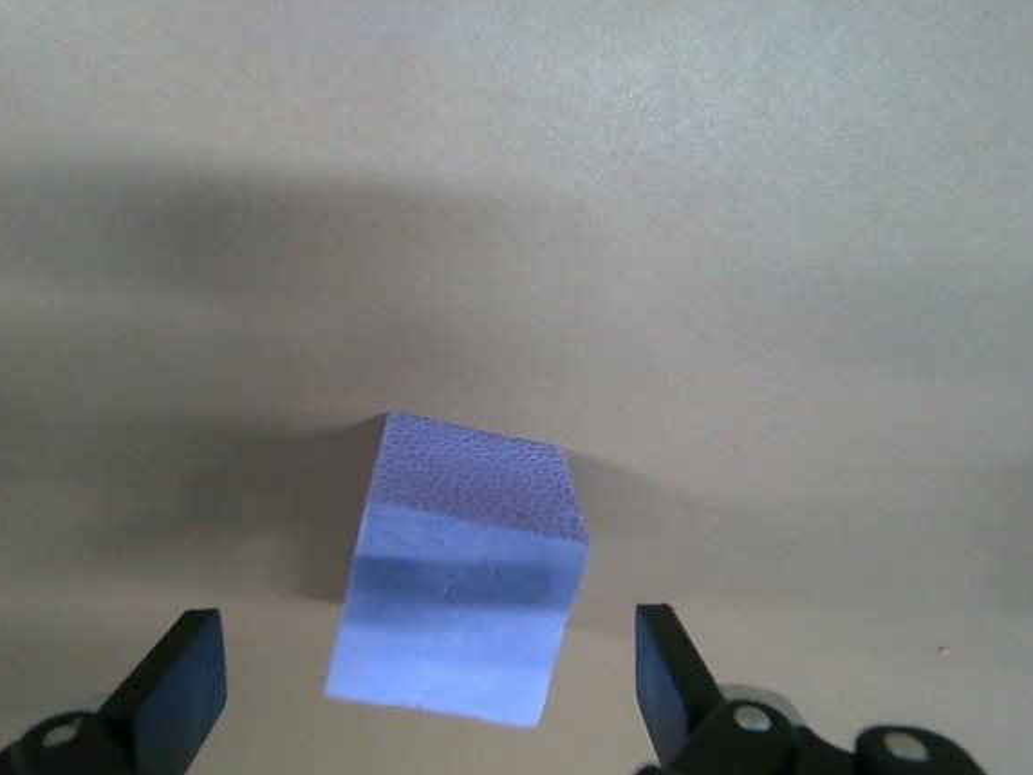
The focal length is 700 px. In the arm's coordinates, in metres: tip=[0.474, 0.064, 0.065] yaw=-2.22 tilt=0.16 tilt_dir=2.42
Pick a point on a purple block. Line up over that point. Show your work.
Purple block: pixel (465, 566)
Spot straight below the gripper: (434, 583)
Gap right in the image ≈ 0.007 m
Gap up in the image ≈ 0.004 m
Image right, in the arm's axes = (cos(yaw), sin(yaw)) = (cos(-2.22), sin(-2.22)) = (-0.605, -0.797)
Image up, in the arm's axes = (-sin(yaw), cos(yaw)) = (0.797, -0.605)
Move = gap right × image right + gap up × image up = 0.007 × (-0.605, -0.797) + 0.004 × (0.797, -0.605) = (-0.001, -0.008) m
Goal = tip + move = (0.474, 0.064) + (-0.001, -0.008) = (0.473, 0.056) m
Distance to move = √((-0.001)² + (-0.008)²) = 0.008 m
Lined up before moving (within 0.02 m)? 0.008 < 0.02, so yes
